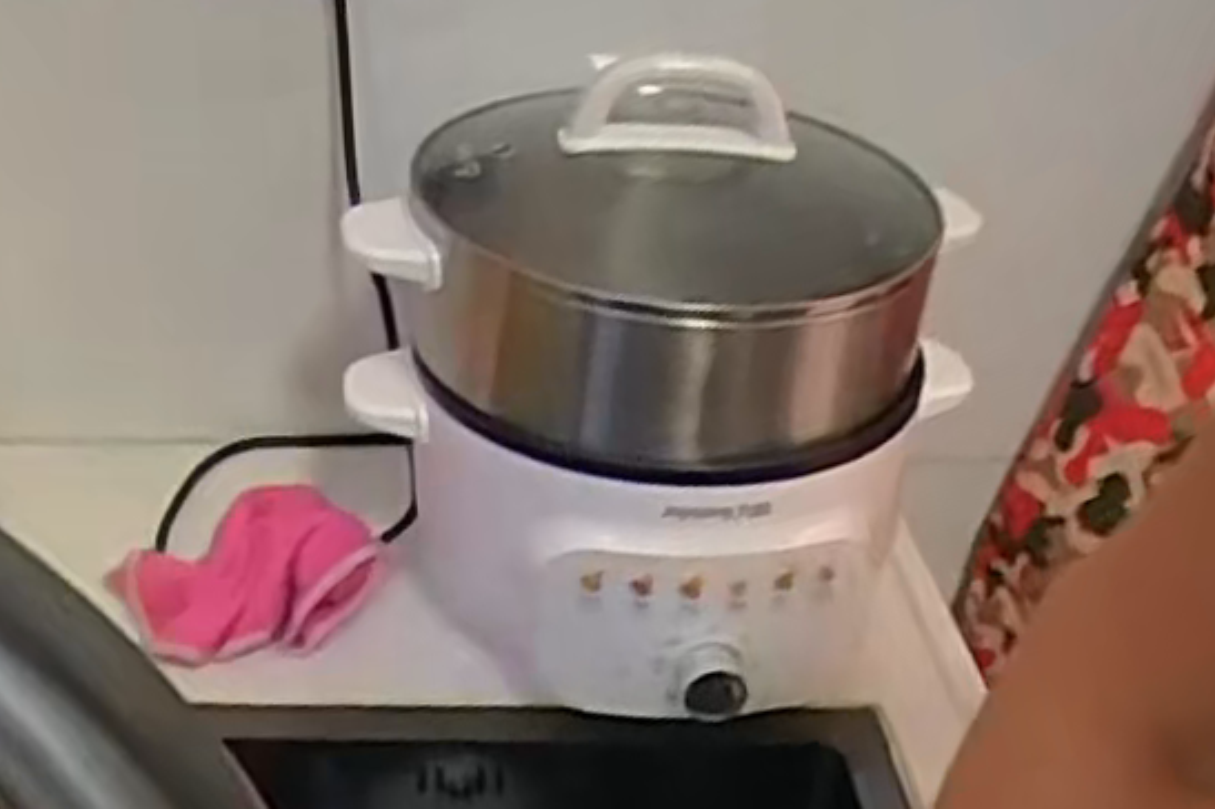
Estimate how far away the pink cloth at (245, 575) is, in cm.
76.7
